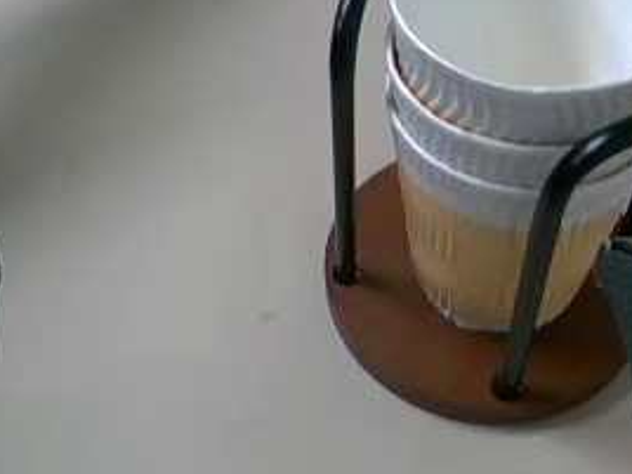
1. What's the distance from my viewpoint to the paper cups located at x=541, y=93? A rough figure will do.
About 20 centimeters.
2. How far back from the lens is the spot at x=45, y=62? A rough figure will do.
About 39 centimeters.
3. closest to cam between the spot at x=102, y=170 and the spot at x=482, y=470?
The spot at x=482, y=470.
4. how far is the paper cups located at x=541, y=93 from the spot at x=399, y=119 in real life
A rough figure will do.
About 5 centimeters.
